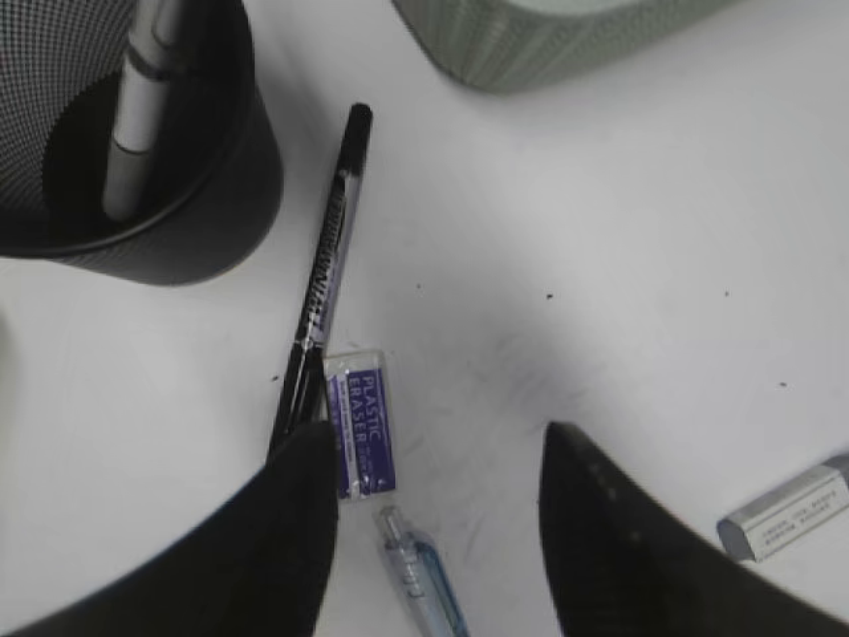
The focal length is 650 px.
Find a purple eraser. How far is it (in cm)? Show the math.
Location: (361, 422)
Edges: (352, 352), (368, 498)
Apparent span = √((368 - 352)² + (498 - 352)²) = 147 px
Physical span ≈ 5.0 cm
Distance from the camera = focal length · physical span / apparent span = 650 · 5.0 / 147 = 22.1 cm
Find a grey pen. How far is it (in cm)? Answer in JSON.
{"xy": [134, 120], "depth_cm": 16.4}
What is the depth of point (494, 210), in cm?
24.7
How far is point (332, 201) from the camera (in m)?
0.234
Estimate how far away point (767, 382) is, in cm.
25.7
